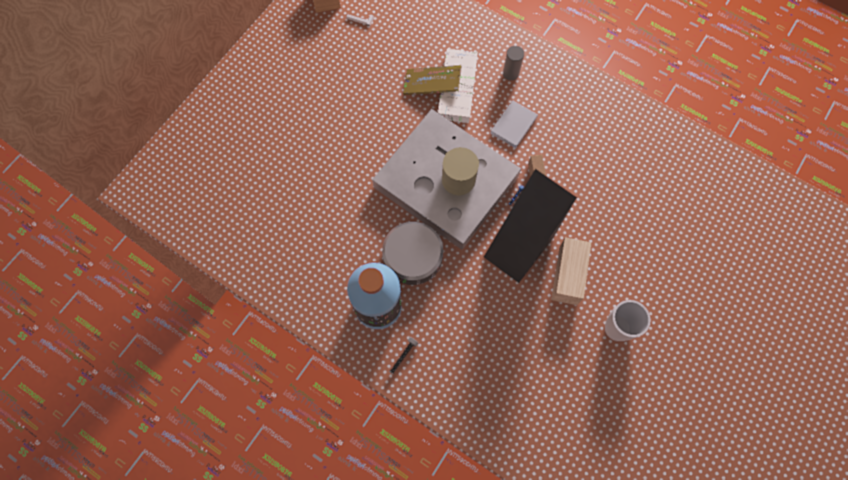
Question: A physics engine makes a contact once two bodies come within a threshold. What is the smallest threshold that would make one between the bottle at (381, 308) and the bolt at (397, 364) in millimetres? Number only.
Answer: 31

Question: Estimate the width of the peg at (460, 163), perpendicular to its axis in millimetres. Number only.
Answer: 50

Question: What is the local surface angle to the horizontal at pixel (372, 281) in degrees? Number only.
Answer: 0

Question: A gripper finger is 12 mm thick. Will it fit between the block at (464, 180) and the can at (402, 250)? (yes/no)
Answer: No

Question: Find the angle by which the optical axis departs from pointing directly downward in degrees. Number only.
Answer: 19

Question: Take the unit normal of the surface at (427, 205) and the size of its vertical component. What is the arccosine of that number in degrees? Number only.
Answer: 0

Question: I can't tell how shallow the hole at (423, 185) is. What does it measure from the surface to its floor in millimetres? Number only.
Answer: 8

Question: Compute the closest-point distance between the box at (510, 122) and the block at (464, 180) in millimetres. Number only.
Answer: 33

